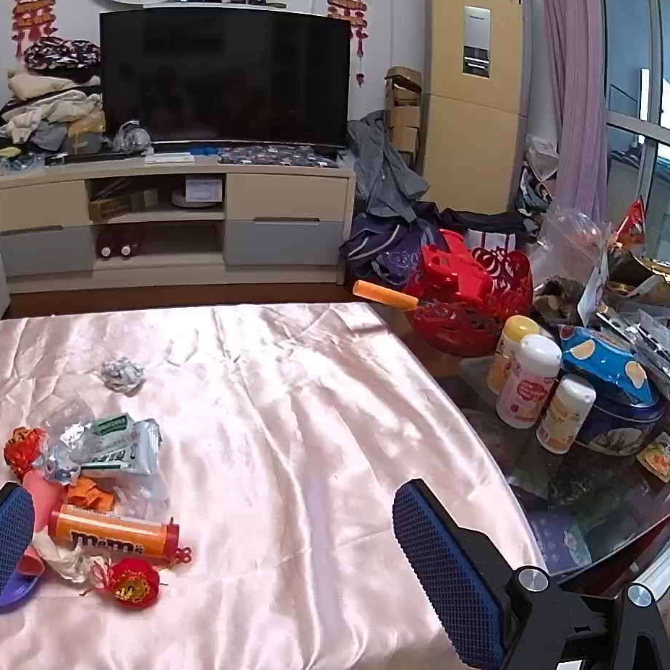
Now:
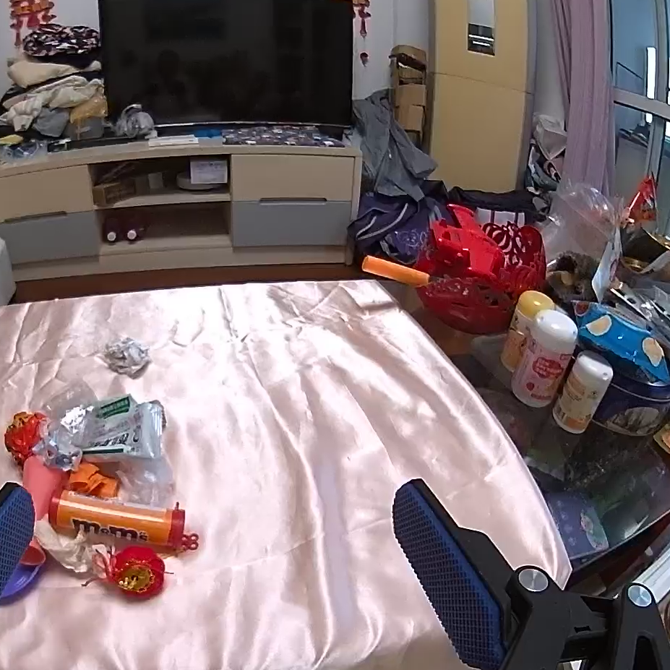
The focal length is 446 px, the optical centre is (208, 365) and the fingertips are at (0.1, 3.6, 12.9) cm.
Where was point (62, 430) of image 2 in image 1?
[61, 446]
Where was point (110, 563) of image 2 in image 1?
[107, 574]
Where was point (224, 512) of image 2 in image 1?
[216, 527]
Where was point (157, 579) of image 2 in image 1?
[152, 590]
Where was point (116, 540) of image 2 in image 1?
[113, 552]
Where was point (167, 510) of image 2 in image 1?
[161, 524]
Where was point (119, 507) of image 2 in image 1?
[116, 520]
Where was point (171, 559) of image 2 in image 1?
[166, 571]
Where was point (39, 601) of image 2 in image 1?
[37, 610]
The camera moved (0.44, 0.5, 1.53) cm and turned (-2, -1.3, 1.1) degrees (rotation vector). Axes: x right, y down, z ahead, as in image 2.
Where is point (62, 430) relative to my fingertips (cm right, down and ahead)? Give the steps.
Match in image 1: (61, 446)
Lens distortion: small
Corrected for the turn = (61, 446) rotated by (2, 1.3, -1.1) degrees = (74, 432)
Disparity in x = 74 - 62 = 12 px
Pixels from centre = 74 - 208 = -134 px
Depth = (focal length × move right - pixels from centre × move ahead) / disparity = (446 × 0.44 - (-134) × 1.53) / 12 = (196.24 - (-205.02)) / 12 = 401.26 / 12 = 33.4 cm
Right of the camera ≈ -11.5 cm
Down from the camera ≈ 5.1 cm
From the fingertips = (right, down, depth) - fingertips = (-11.5, 5.1, 33.4) - (0.1, 3.6, 12.9) = (-11.6, 1.5, 20.5) cm
Would the fingertips close on that exact spot? no
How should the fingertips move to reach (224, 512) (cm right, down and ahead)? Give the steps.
Match in image 1: (216, 527)
Lens distortion: small
Corrected for the turn = (216, 527) rotated by (2, 1.3, -1.1) degrees = (229, 509)
Disparity in x = 229 - 224 = 5 px, too small to triangulate
Depth by eye ≈ 33.7 cm
Right of the camera ≈ 1.2 cm
Down from the camera ≈ 11.5 cm
From the fingertips = (right, down, depth) - fingertips = (1.2, 11.5, 33.7) - (0.1, 3.6, 12.9) = (1.1, 7.9, 20.8) cm
Would the fingertips close on that exact spot? no
